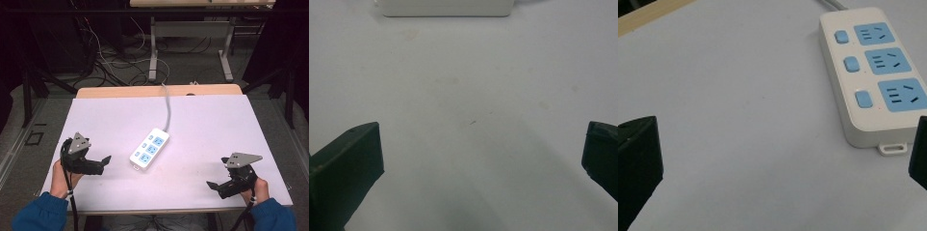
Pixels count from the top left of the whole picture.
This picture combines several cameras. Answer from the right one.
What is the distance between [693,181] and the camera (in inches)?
8.52

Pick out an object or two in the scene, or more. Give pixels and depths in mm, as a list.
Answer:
- strip (877, 78): 228 mm

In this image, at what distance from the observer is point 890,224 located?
0.183 meters

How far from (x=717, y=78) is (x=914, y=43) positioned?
0.227 metres

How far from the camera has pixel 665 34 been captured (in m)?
0.351

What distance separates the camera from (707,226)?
0.193 metres

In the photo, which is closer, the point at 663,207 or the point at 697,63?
the point at 663,207

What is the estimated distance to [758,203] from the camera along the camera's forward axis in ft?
0.656

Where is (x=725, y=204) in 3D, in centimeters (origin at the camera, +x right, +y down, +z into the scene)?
(-3.8, 7.2, 20.2)

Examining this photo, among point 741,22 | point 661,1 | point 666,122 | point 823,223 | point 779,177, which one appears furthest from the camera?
point 661,1

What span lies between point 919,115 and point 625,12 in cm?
178.4

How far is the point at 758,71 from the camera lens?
0.290m

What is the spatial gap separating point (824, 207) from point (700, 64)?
21.4 cm

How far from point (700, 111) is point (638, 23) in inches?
9.56

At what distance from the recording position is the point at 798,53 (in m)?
0.303

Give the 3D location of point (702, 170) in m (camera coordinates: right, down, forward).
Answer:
(-0.062, 0.049, 0.222)

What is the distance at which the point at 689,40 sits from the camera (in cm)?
33.8

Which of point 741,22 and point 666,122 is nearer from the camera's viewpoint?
point 666,122
